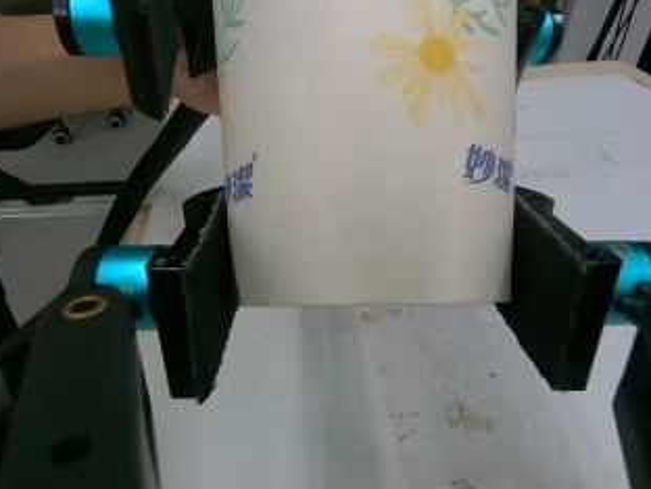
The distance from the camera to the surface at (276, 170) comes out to 0.084 m.
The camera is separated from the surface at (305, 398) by 0.220 m.
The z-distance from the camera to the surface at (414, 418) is 0.211 m.
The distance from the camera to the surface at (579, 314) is 0.077 m.
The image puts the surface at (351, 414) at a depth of 0.213 m.
